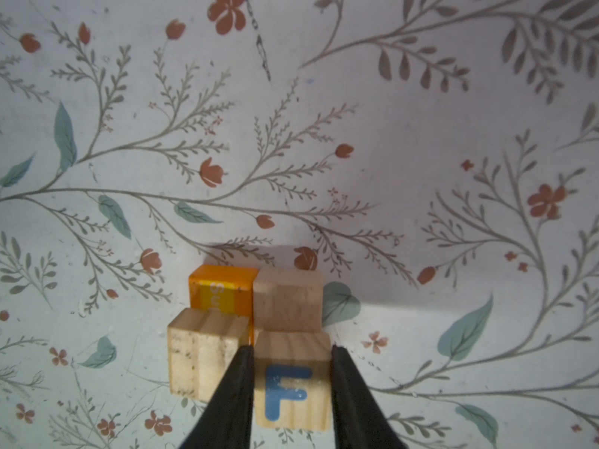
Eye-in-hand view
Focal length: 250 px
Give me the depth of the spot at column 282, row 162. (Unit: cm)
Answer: The spot at column 282, row 162 has a depth from the camera of 10.7 centimetres.
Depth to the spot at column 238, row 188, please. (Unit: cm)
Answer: Measured from the camera, the spot at column 238, row 188 is 11.2 centimetres away.
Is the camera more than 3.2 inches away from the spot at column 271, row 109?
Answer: yes
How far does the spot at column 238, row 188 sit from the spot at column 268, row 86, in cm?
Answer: Going straight from the spot at column 268, row 86 to the spot at column 238, row 188 covers 4.1 centimetres.
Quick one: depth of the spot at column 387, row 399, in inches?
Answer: The spot at column 387, row 399 lies at roughly 5.0 inches from the camera.
